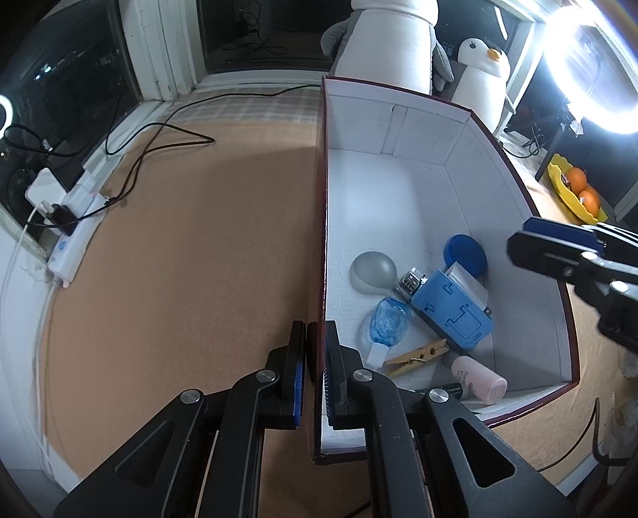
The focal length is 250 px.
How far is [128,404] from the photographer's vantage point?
0.476ft

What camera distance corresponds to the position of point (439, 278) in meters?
0.179

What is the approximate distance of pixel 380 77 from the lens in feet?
0.890

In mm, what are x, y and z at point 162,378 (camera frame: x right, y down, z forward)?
(-128, 95, 162)

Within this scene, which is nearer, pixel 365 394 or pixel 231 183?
pixel 365 394

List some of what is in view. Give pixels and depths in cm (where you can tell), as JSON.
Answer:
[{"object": "bulb", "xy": [373, 273], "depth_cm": 21.0}, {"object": "box", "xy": [322, 199]}]

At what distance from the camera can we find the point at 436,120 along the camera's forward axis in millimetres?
235

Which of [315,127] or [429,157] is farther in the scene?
[315,127]

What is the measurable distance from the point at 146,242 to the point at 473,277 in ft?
1.078

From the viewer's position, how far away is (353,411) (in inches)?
2.60

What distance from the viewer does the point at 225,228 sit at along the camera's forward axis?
0.230m

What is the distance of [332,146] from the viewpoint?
11.38 inches

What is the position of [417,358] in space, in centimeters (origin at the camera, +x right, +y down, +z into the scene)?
(8.1, 7.4, 17.2)

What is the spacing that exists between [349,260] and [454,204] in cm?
16.6

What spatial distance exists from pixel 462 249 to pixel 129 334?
335 millimetres

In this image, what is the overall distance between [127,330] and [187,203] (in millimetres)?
151

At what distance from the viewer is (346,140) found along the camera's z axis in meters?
0.279

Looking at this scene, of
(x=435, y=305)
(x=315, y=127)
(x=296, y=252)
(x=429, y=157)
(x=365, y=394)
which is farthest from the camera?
(x=315, y=127)
